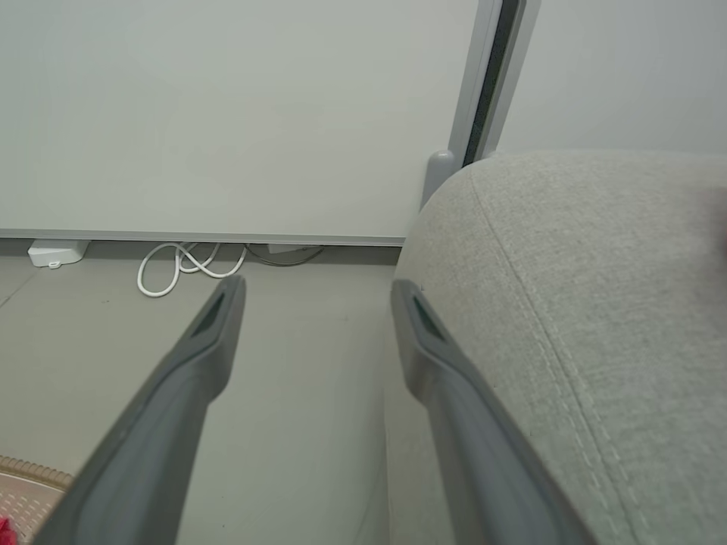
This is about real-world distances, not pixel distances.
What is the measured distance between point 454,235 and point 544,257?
0.07 metres

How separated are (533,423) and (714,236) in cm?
13.7

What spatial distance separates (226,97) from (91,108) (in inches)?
8.14

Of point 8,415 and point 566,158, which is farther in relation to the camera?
point 8,415

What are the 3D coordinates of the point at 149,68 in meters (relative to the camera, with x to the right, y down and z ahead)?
(-0.295, -0.283, 0.473)

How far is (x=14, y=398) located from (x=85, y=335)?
125 millimetres

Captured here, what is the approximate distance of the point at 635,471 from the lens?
0.12 metres

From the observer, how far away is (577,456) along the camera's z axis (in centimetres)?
13.1

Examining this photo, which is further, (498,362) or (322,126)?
(322,126)

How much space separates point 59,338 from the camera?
0.53 metres

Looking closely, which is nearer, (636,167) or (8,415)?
(636,167)

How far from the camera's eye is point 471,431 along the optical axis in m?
0.07

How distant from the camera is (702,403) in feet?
0.42

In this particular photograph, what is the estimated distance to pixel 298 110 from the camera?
52.7cm

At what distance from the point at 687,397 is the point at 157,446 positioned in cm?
15.9

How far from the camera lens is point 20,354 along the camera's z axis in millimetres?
500

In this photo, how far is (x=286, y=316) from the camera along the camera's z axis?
61.5 cm

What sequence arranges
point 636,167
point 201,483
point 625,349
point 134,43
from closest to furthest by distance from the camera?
point 625,349, point 636,167, point 201,483, point 134,43

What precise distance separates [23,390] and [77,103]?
423 mm

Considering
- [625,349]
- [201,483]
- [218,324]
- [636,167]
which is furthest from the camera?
[201,483]

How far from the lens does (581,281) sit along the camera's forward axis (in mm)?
181

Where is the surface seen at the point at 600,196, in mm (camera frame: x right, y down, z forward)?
(140, -45, 233)

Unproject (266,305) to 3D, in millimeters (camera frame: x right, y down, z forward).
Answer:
(-171, 58, 633)
